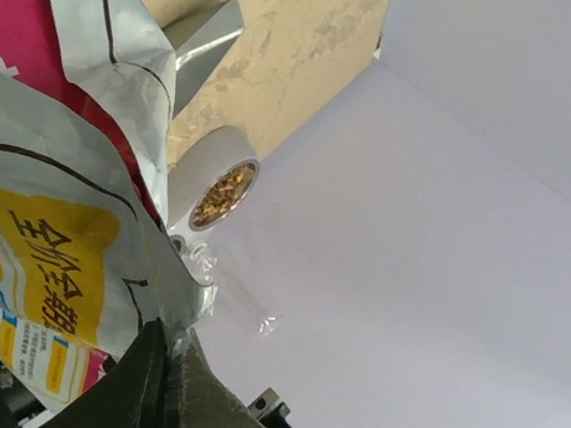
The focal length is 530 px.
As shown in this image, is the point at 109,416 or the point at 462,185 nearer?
the point at 109,416

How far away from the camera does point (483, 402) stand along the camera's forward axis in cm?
81.7

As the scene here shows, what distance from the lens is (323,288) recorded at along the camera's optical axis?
870mm

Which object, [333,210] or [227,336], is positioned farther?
[333,210]

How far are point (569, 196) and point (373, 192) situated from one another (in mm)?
305

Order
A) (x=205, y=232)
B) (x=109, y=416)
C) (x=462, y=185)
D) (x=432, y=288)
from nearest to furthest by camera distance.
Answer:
(x=109, y=416) < (x=205, y=232) < (x=432, y=288) < (x=462, y=185)

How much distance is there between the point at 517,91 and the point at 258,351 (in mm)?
546

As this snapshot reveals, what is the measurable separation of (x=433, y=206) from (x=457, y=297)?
15.4 cm

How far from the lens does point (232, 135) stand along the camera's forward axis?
73.2cm

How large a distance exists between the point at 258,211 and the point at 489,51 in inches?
16.34

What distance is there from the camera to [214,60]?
0.540 meters

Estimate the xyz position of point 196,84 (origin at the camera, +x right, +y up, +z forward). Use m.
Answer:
(-0.091, 0.130, 0.540)

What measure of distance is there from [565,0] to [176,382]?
2.486 ft

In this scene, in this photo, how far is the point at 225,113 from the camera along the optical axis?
27.71 inches

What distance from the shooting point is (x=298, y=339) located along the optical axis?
0.836 meters

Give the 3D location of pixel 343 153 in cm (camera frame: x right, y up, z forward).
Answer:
(9.5, 10.4, 96.2)

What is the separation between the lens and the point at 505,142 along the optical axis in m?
0.947

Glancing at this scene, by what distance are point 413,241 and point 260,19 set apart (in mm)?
460

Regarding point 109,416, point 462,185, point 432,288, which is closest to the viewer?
point 109,416

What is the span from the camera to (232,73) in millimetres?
648

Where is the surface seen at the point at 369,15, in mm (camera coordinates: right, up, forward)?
(120, 295, 840)

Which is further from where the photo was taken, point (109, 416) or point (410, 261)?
point (410, 261)

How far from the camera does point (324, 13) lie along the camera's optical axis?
72.4cm
